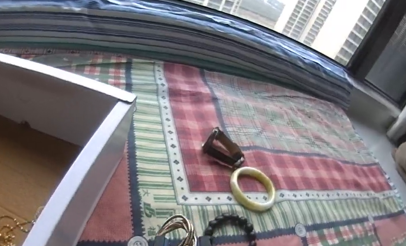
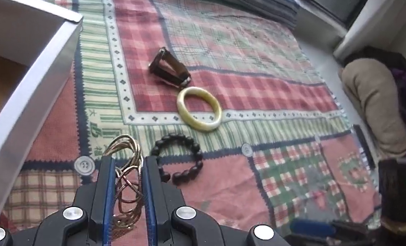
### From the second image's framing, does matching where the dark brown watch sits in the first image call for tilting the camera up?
yes

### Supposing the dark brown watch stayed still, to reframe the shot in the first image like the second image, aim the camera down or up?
down

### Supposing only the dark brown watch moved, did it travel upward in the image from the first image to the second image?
yes

